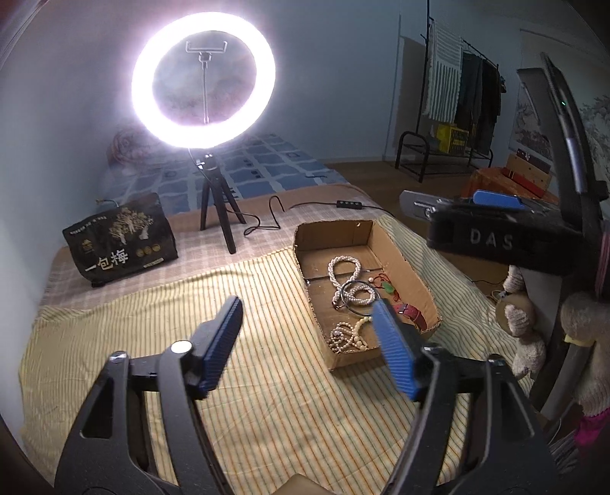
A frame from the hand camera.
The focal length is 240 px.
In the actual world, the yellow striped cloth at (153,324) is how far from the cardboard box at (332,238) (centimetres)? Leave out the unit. 37.2
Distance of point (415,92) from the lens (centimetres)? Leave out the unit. 182.4
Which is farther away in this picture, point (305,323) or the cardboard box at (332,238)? cardboard box at (332,238)
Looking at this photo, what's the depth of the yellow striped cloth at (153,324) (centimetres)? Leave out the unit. 31.0
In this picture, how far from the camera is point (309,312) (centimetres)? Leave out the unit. 35.7
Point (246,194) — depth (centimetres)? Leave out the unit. 72.4
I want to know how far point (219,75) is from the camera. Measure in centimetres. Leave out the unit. 31.5
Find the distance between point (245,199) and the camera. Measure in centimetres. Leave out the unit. 66.0
